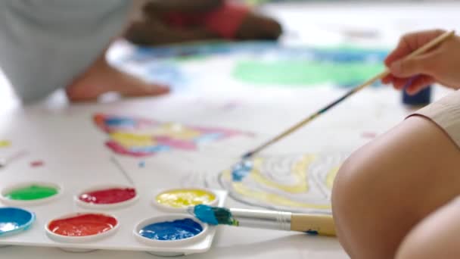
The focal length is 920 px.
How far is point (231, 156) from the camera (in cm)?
70.4
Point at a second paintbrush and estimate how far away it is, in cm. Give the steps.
Location: (265, 219)
Edges: (188, 210), (334, 228)
Size in pixels = √((334 - 188)² + (228 - 210)²) = 147 px
Actual size ≈ 8.9 cm
Depth = focal length × actual size / size in pixels = 920 × 8.9 / 147 = 55.7 cm
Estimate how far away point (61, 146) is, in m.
0.733
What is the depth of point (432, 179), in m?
0.469
